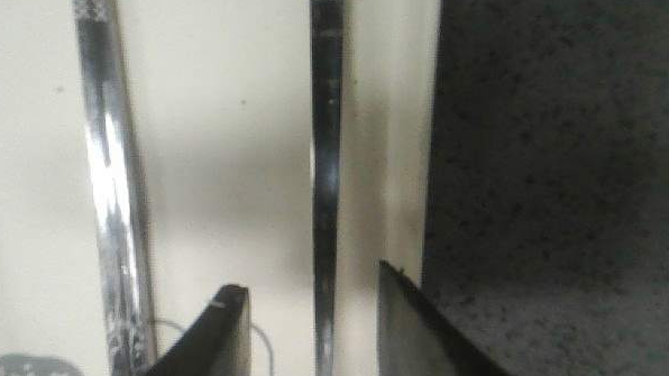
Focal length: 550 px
Along the gripper frame's vertical axis, how far is the spoon at [328, 5] from where the gripper points? [m]
0.062m up
Compute the distance along the gripper's forward axis from the finger tips to the slim silver utensil at [109, 135]. [m]
0.041m
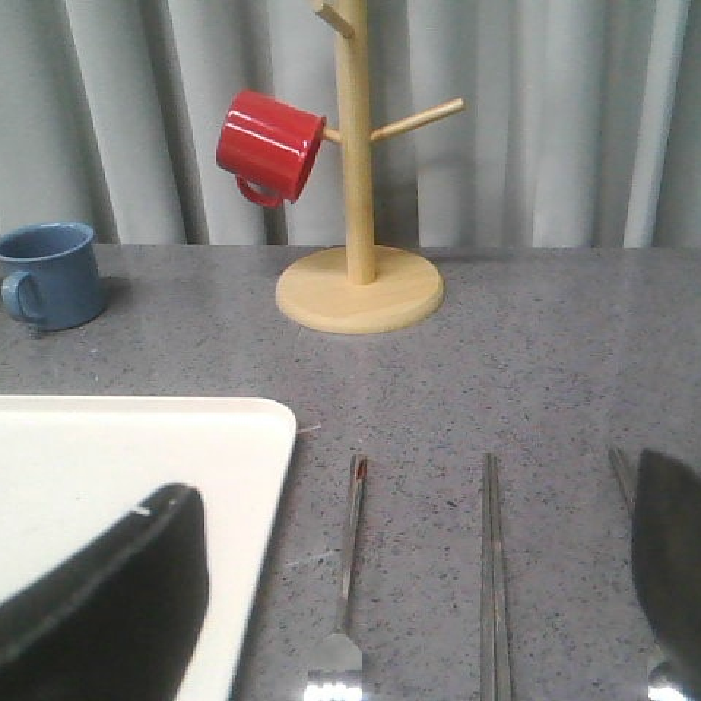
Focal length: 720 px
Along the gripper frame's vertical axis, how far is the slim silver utensil at [494, 656] from where the gripper points? [m]
0.189m down
Compute the distance along the gripper's forward axis from the finger tips to the slim silver utensil at [494, 656]. [m]
0.167m
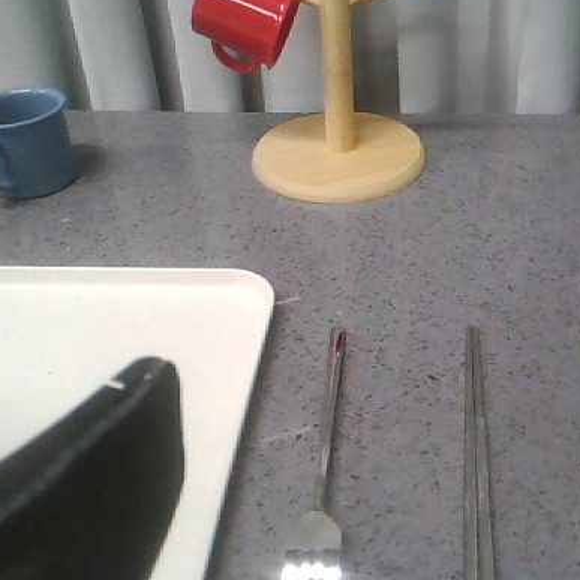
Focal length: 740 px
Along the gripper frame's vertical axis, how far is the slim silver utensil at [477, 505] from where the gripper points? [m]
0.186m down
Compute the distance along the gripper's forward axis from the finger tips to the fork at [313, 549]. [m]
0.159m
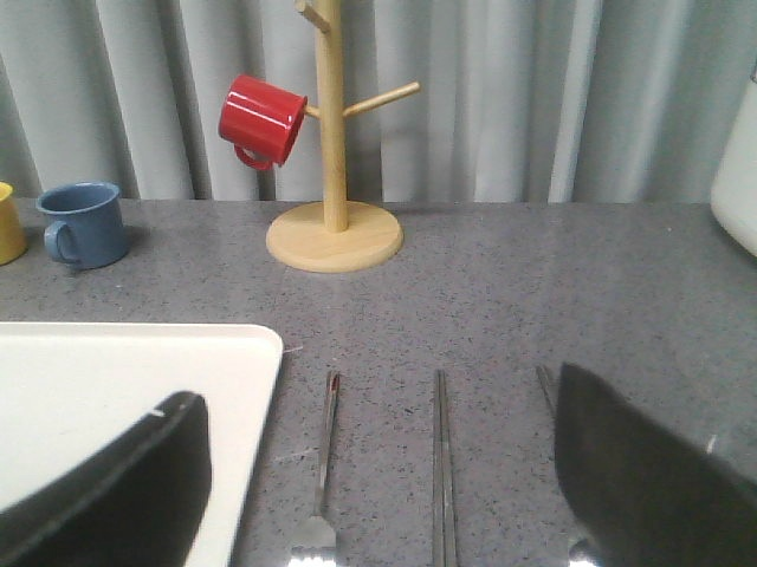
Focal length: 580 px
Along the gripper frame's vertical axis, how far is the fork at [314, 542] from where the gripper points? [m]
0.191m down
Compute the distance along the gripper's forward axis from the finger tips to the tray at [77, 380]. [m]
0.290m
